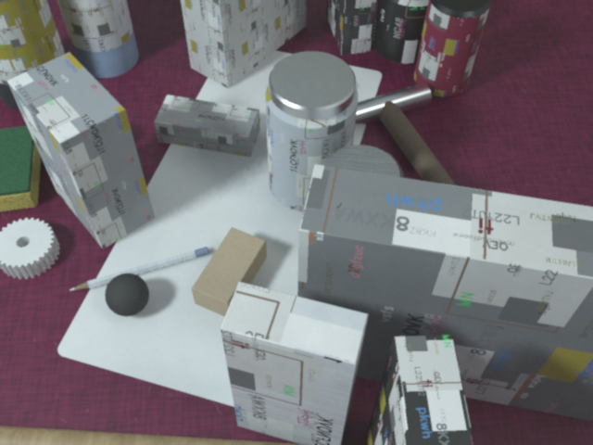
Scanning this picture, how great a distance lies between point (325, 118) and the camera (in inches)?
22.96

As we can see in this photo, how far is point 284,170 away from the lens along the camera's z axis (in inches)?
25.35

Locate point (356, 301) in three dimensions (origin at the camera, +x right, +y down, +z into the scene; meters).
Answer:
(0.044, 0.058, 0.481)

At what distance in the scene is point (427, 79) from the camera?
782mm

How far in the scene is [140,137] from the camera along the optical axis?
2.478 ft

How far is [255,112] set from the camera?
2.407ft

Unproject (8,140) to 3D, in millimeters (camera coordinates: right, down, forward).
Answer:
(-309, -88, 709)

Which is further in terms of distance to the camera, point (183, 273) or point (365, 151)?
point (183, 273)

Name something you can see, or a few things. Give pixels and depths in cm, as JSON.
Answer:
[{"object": "box", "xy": [291, 363], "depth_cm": 42.7}, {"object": "pencil", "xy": [145, 268], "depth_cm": 64.2}]

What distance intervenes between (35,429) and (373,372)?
11.13 inches

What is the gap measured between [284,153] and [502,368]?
0.890ft

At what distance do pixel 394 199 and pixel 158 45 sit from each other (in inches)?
20.64

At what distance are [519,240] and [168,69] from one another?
1.789ft

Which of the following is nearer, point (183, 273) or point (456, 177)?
point (183, 273)

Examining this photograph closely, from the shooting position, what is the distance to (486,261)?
41.1 centimetres

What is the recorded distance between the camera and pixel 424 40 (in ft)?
2.48

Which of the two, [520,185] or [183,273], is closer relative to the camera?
[183,273]

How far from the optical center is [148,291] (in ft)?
2.00
